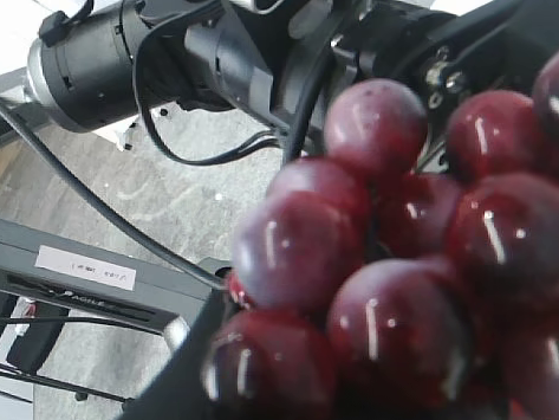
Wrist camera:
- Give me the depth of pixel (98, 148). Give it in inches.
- Close to 166.5 inches.
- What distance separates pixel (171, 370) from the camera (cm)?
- 8.7 centimetres from the camera.
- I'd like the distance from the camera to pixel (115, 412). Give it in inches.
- 92.7 inches from the camera.
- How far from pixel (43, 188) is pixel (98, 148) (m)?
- About 0.747 metres apart.
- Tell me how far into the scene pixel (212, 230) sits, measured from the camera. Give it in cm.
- Depth: 235.3 centimetres.
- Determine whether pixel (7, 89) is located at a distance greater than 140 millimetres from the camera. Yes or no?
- yes
